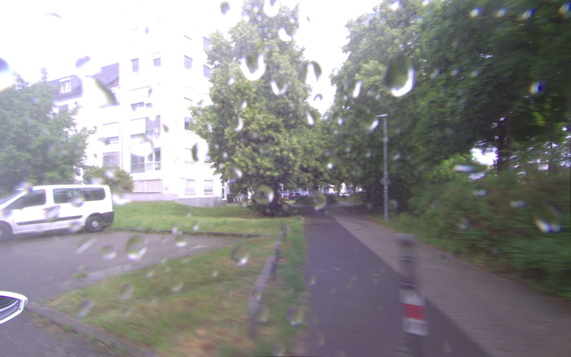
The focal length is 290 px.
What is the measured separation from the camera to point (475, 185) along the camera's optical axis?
7666 millimetres

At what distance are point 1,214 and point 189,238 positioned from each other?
653 centimetres

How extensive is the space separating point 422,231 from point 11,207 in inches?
535

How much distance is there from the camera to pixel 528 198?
473 cm

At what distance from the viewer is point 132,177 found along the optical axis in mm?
27513

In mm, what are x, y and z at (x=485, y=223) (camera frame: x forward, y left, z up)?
(5147, -3523, -664)

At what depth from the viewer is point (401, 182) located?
15.3 m

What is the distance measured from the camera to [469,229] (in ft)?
20.3

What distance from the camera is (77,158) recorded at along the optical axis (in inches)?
744

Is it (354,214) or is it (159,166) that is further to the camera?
(159,166)

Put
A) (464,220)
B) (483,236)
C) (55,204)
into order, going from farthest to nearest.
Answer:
(55,204), (464,220), (483,236)

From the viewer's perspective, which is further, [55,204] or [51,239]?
[55,204]

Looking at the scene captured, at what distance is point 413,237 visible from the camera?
8935 mm

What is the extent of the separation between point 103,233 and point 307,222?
27.8 feet

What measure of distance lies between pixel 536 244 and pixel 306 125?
14216mm

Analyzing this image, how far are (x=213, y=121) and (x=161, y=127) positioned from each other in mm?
16033

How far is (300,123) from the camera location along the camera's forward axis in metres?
17.2

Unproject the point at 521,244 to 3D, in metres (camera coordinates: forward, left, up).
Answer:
(4.33, -3.49, -0.86)

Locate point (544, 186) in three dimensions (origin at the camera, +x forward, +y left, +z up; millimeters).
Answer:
(4935, -4379, -35)

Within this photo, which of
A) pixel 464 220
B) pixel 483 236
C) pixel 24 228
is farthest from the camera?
pixel 24 228

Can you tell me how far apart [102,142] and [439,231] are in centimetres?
3539

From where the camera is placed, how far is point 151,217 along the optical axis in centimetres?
1702

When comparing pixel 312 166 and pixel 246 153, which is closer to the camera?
pixel 246 153
